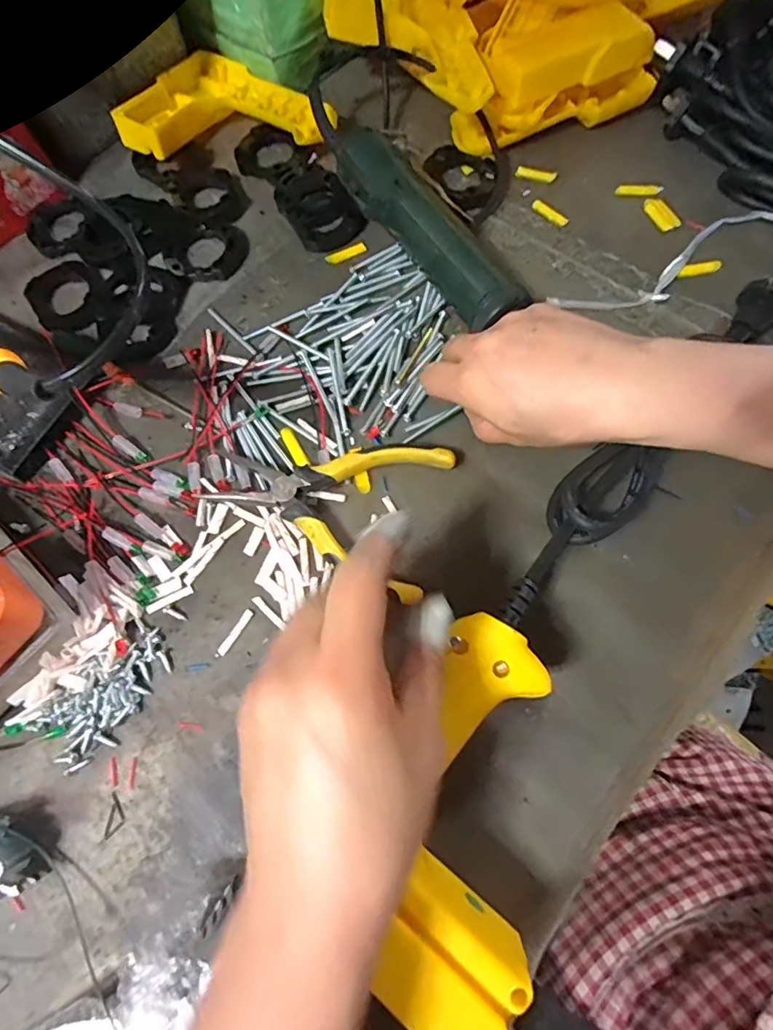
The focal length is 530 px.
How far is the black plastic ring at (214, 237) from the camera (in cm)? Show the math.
Edge pixels: (164, 258), (248, 257)
True size parallel to the image plane ≈ 6.4 cm
Apparent size = √((248 - 164)² + (258 - 257)²) = 84 px
Distance from the camera = focal length × true size / apparent size = 530 × 6.4 / 84 = 40.4 cm
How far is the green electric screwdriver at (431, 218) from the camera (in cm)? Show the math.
Edge pixels: (337, 132), (506, 314)
True size parallel to the image plane ≈ 17.3 cm
Apparent size = √((506 - 337)² + (314 - 132)²) = 248 px
Distance from the camera = focal length × true size / apparent size = 530 × 17.3 / 248 = 37.0 cm
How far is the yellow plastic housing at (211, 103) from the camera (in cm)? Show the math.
Edge pixels: (111, 117), (307, 97)
True size parallel to the image plane ≈ 16.4 cm
Apparent size = √((307 - 111)² + (117 - 97)²) = 197 px
Distance from the camera = focal length × true size / apparent size = 530 × 16.4 / 197 = 44.1 cm
